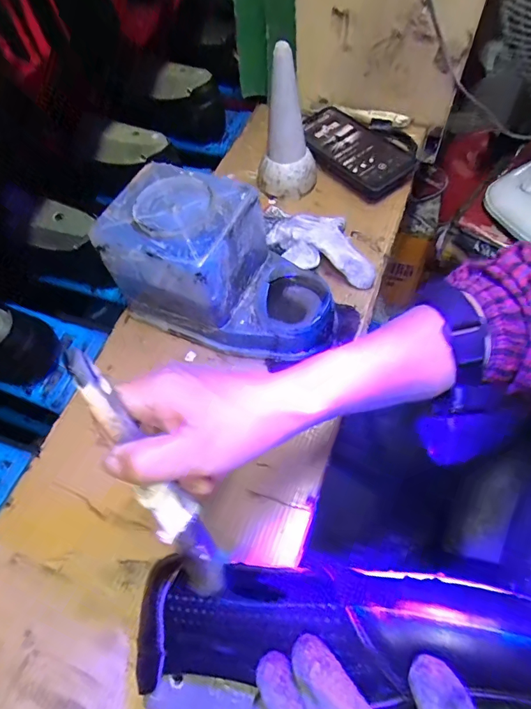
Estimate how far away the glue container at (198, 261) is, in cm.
37.5
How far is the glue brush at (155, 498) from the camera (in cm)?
22.8
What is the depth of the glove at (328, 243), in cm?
44.1
